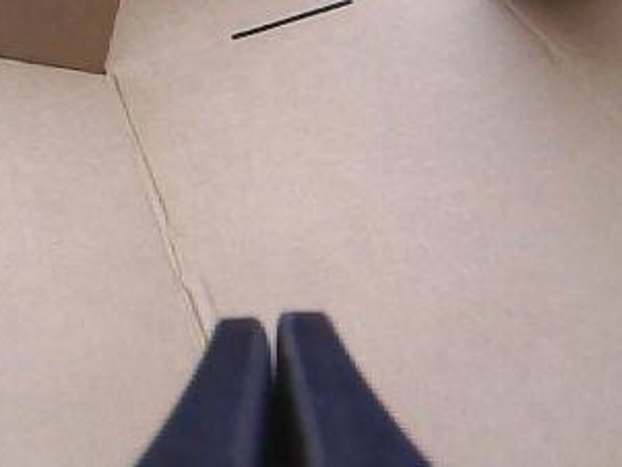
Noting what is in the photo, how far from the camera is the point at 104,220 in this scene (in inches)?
14.82

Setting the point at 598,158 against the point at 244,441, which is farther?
the point at 598,158

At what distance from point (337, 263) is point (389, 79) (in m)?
0.107

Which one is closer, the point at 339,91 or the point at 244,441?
the point at 244,441

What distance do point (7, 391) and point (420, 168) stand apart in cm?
16.9

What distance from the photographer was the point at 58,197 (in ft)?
1.258

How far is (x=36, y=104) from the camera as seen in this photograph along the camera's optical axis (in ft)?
1.387

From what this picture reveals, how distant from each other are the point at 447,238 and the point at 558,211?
4.1 cm

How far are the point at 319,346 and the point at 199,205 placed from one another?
0.281 metres

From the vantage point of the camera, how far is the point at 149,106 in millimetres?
434

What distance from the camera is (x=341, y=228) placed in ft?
1.217

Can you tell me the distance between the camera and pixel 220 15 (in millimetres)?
480

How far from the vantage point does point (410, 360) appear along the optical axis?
1.071 feet

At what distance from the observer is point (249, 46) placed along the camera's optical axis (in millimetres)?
459

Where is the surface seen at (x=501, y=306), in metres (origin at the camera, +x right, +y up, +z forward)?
(0.061, -0.023, 0.338)

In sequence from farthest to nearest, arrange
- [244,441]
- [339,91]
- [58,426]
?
1. [339,91]
2. [58,426]
3. [244,441]

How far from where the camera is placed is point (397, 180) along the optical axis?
15.18 inches

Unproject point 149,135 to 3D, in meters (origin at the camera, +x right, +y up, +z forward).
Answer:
(-0.067, 0.041, 0.420)

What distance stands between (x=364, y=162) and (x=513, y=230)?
0.214 ft

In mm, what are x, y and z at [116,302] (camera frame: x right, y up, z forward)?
(-66, -23, 347)

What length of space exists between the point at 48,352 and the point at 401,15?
0.757ft

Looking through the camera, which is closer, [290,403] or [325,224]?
[290,403]

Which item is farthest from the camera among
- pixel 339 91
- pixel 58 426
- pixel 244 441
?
pixel 339 91
